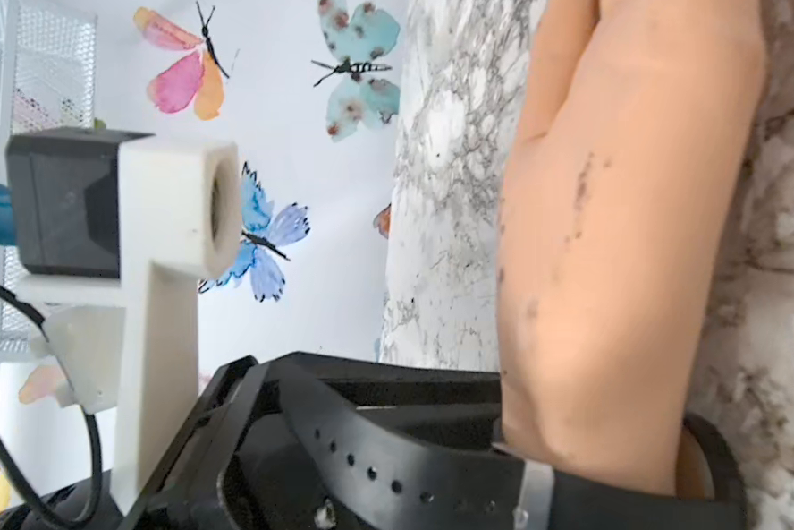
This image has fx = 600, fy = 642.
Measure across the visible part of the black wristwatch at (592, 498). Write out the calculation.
Real size: about 9.2 cm
Edge pixels: (316, 462), (744, 519)
Apparent size = sqrt((744 - 316)^2 + (519 - 462)^2) = 432 px
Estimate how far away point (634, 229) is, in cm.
11.1
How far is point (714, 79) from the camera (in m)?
0.106
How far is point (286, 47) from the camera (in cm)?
66.6
